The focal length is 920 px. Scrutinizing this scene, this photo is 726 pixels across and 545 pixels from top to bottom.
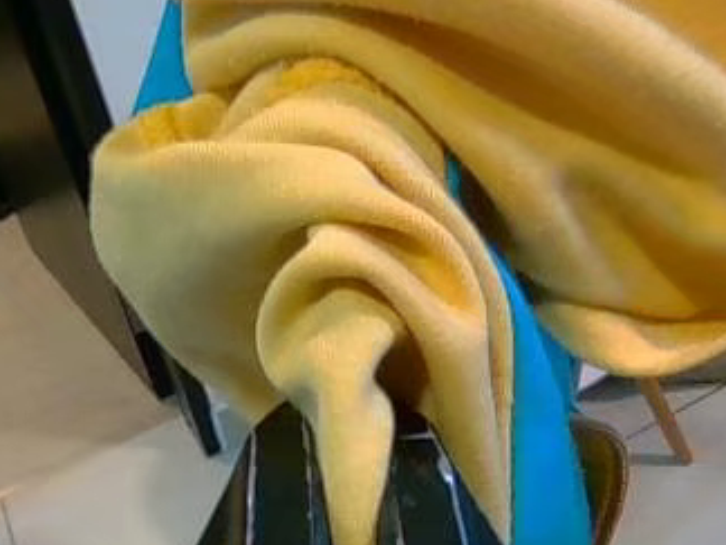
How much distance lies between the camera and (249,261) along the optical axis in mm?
101

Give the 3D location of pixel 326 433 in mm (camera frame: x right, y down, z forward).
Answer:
(-4, 15, 82)

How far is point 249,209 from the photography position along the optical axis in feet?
0.315

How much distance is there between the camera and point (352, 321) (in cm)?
8.7

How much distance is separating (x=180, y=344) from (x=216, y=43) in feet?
0.126

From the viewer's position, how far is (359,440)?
8.0 cm

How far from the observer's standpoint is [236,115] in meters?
0.109

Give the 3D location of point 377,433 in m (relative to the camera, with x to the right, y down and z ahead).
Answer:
(0.001, 0.014, 0.081)

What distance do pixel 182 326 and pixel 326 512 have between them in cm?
4.4

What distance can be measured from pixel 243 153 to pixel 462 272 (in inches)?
1.03

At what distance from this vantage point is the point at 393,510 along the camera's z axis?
0.076 m

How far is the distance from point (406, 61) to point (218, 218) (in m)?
0.028

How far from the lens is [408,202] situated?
92 mm

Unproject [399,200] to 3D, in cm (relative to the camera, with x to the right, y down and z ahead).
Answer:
(0.3, -0.7, 9.1)

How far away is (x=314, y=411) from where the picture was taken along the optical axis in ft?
0.273

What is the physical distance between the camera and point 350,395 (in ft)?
0.270
